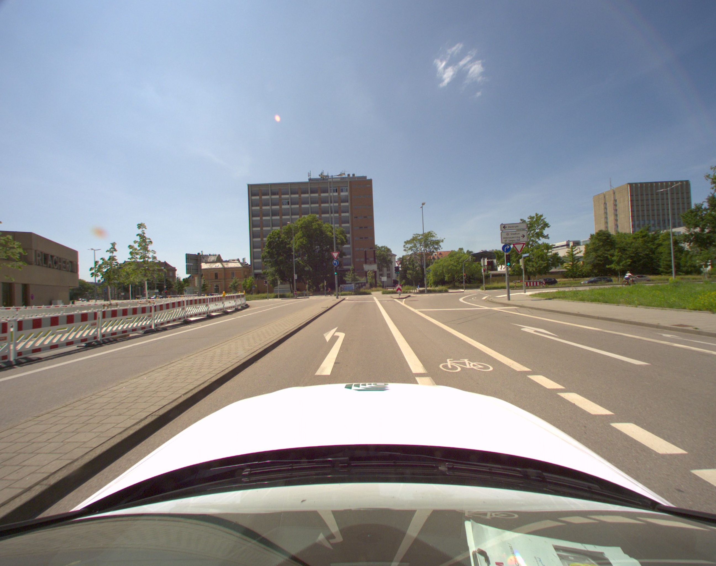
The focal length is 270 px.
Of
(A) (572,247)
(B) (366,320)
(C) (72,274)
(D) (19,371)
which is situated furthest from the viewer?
(A) (572,247)

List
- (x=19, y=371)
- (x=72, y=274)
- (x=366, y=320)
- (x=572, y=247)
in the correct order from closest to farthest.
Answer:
1. (x=19, y=371)
2. (x=366, y=320)
3. (x=72, y=274)
4. (x=572, y=247)

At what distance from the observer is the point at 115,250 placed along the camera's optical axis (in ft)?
66.1

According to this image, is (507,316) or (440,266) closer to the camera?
(507,316)

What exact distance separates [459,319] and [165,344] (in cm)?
1011

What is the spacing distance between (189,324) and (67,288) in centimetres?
3272

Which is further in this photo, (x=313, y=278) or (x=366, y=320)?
(x=313, y=278)

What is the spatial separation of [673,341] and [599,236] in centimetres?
6994

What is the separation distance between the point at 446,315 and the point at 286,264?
181 feet

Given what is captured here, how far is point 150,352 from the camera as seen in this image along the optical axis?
678cm

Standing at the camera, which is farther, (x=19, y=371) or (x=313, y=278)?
(x=313, y=278)

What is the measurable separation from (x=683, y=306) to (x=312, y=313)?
586 inches

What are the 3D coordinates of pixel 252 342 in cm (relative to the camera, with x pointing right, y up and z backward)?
(-281, -152, -682)

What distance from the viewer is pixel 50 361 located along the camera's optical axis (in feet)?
21.5

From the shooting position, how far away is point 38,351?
6.91 metres

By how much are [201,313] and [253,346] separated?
10.1 m

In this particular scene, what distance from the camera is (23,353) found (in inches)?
260

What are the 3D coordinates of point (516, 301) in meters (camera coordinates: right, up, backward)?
(9.83, -1.29, -17.11)

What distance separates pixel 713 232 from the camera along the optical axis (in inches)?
2221

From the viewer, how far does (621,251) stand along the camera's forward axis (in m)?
56.8

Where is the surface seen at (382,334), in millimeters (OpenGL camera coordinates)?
(591, -1574, -8111)

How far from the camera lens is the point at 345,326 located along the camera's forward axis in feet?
32.2

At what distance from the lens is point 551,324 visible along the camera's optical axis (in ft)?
30.6
